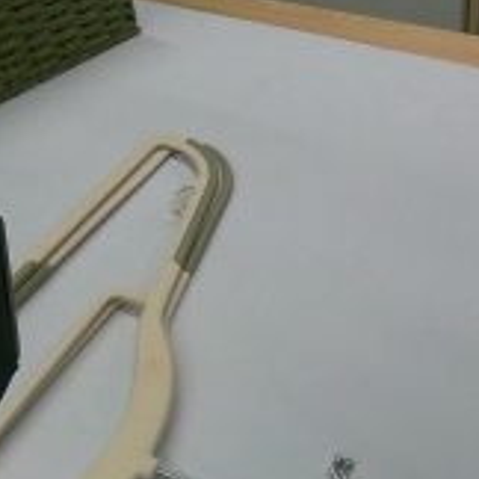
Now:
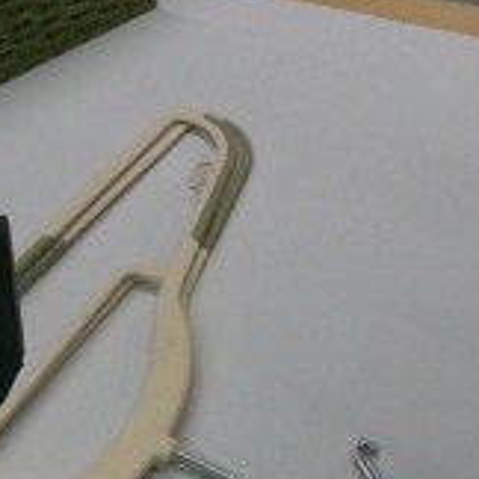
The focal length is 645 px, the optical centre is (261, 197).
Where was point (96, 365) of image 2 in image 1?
[80, 387]
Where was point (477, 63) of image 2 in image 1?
[450, 87]
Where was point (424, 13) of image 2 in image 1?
[400, 38]
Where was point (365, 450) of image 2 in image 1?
[341, 466]
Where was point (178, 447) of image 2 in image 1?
[160, 466]
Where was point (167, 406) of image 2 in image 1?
[149, 426]
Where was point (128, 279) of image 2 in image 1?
[111, 303]
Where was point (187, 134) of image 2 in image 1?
[169, 159]
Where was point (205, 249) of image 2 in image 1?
[187, 272]
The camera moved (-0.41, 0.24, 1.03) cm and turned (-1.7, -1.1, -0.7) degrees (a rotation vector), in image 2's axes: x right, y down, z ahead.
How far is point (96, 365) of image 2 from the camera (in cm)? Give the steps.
In image 1: (80, 387)
Lens distortion: small
Corrected for the turn = (80, 387) rotated by (1.7, 1.1, 0.7) degrees = (93, 363)
Parallax in x = 93 - 96 = -3 px, too small to triangulate
Estimated depth ~ 27.4 cm
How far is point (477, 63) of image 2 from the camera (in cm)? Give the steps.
In image 1: (450, 87)
Lens distortion: small
Corrected for the turn = (450, 87) rotated by (1.7, 1.1, 0.7) degrees = (466, 69)
Parallax in x = 466 - 477 = -11 px
Pixels from centre = 466 - 261 = 205 px
Depth = (focal length * move right - pixels from centre * move ahead) / parallax = (645 * (-0.41) - 205 * 1.03) / (-11) = (-264.45 - 211.15) / (-11) = -475.6 / (-11) = 43.2 cm
